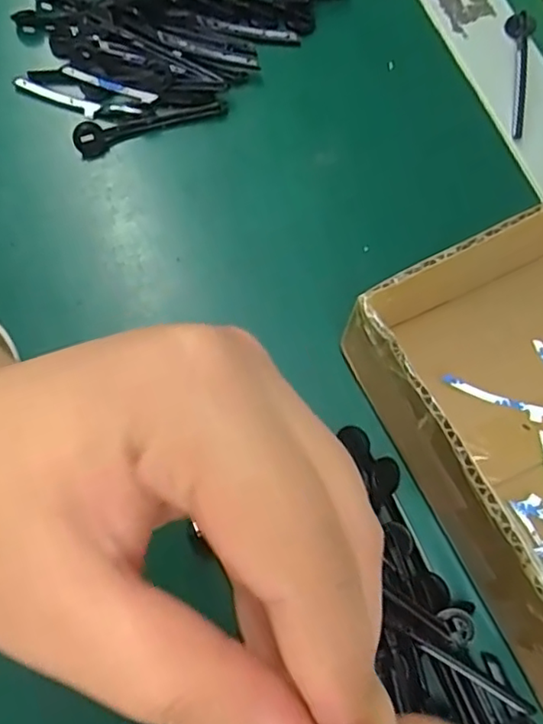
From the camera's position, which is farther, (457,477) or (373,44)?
(373,44)

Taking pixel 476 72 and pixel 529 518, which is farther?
pixel 476 72

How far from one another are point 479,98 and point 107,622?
29.7 centimetres

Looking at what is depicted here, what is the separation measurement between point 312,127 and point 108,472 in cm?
24.2

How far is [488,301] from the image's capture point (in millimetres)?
263

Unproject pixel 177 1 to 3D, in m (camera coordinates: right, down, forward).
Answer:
(-0.047, -0.177, 0.308)

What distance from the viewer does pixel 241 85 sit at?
0.306m

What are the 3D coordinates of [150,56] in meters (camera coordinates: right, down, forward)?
(-0.059, -0.147, 0.300)

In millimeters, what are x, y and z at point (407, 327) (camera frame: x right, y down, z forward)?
(57, -14, 262)

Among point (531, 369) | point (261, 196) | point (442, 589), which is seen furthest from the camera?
point (261, 196)

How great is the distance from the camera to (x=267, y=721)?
9.8 centimetres

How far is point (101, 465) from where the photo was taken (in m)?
0.101

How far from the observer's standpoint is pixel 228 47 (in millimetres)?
309

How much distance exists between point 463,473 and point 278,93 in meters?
0.210

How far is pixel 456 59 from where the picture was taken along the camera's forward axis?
316mm

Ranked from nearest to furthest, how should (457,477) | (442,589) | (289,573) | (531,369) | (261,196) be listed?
(289,573) → (457,477) → (442,589) → (531,369) → (261,196)

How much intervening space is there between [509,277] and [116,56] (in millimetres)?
213

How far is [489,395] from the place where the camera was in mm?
251

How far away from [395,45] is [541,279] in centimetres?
14.3

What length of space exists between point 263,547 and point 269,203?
0.220 m

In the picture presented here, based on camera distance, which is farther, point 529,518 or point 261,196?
point 261,196

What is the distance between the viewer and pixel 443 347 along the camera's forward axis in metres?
0.255

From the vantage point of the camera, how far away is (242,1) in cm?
31.6
